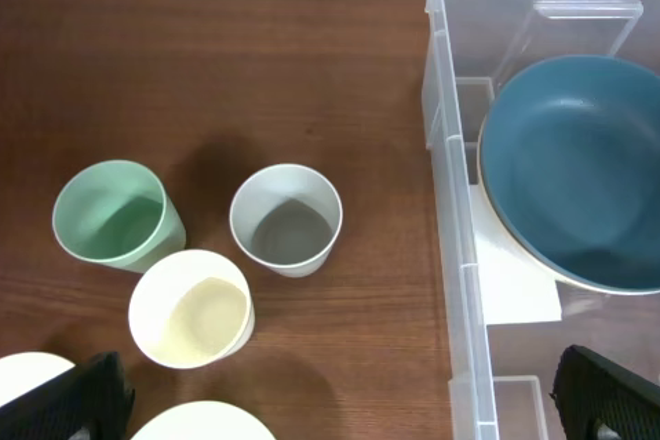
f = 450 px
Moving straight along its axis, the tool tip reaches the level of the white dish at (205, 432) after 0.152 m.
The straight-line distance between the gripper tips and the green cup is 0.336 m.
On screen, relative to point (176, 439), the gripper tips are higher.
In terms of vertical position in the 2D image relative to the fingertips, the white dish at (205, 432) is further down.
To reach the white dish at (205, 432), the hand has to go left.
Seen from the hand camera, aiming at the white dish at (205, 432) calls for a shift down.
